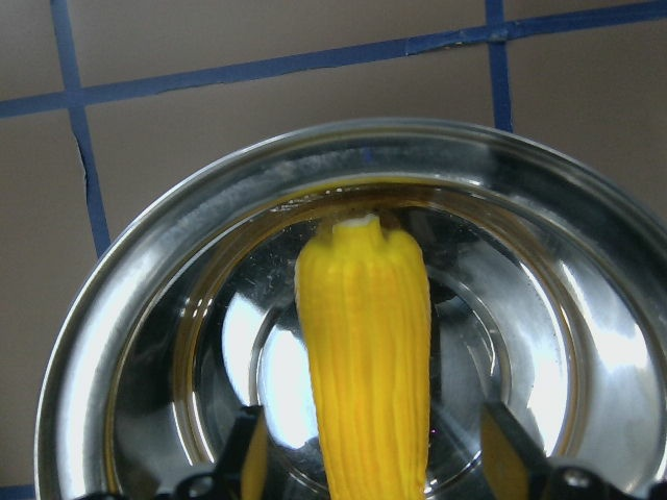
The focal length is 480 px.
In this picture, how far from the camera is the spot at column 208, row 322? 24.2 centimeters
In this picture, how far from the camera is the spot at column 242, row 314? 25.0 centimeters
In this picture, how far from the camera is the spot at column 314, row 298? 20.2 centimeters
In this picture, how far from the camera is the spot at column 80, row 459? 17.1 centimeters
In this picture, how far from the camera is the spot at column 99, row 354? 16.7 centimeters
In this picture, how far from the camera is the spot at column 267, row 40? 27.0 centimeters
